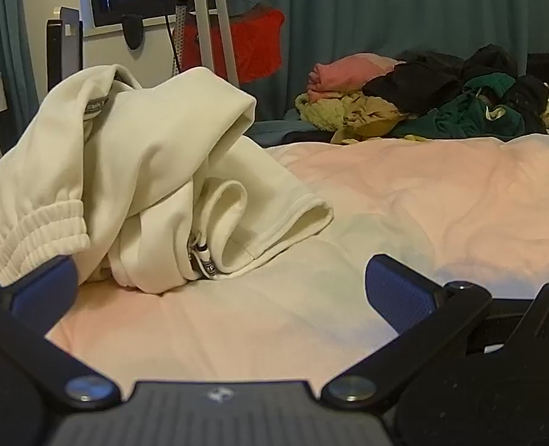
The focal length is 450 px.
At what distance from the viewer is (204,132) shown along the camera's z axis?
36.3 cm

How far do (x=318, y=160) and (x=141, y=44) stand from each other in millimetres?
1437

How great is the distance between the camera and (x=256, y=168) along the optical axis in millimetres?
445

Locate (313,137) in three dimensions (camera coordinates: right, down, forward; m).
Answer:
(0.120, -0.258, 1.361)

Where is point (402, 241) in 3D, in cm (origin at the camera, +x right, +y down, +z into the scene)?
(12.6, 2.0, 43.1)

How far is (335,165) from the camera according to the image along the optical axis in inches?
22.56

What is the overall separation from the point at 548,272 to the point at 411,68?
1.115m

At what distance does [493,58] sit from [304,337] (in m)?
1.330

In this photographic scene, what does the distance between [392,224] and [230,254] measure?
0.167m

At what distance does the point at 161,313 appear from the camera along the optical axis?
357 mm

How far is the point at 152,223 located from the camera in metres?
0.358

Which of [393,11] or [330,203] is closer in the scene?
[330,203]

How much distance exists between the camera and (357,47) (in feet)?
5.240

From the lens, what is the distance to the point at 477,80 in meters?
1.236

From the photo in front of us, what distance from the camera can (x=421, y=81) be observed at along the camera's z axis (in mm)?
1274

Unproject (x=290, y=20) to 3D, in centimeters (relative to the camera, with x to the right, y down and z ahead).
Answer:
(7.1, -73.1, 153.1)

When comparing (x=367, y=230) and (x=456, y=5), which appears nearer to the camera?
(x=367, y=230)

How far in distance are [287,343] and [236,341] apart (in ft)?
0.121

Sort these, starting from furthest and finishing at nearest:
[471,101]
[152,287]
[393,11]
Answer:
[393,11] > [471,101] > [152,287]

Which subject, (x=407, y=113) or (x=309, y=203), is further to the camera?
(x=407, y=113)

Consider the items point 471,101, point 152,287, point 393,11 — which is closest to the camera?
point 152,287

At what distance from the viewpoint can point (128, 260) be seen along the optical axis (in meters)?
0.362

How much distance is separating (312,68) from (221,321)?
1431 millimetres
